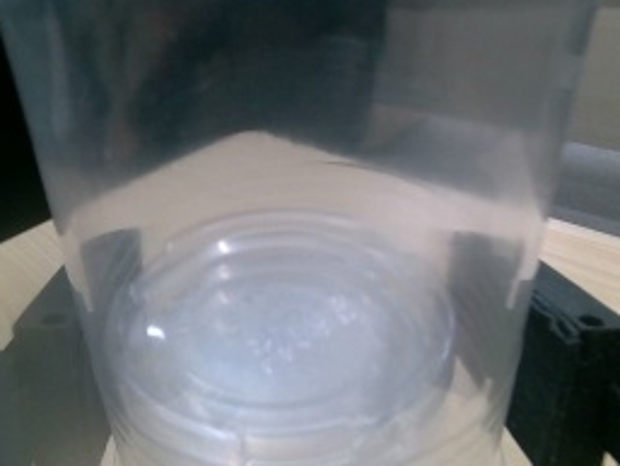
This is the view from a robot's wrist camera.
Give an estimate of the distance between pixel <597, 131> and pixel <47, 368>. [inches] 63.5 in
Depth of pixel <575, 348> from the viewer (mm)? 74 mm
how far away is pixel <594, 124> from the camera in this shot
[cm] 145.0 cm
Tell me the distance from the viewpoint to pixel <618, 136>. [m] 1.427 m
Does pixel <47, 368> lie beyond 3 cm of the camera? Yes
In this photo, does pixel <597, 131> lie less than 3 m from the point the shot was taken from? Yes
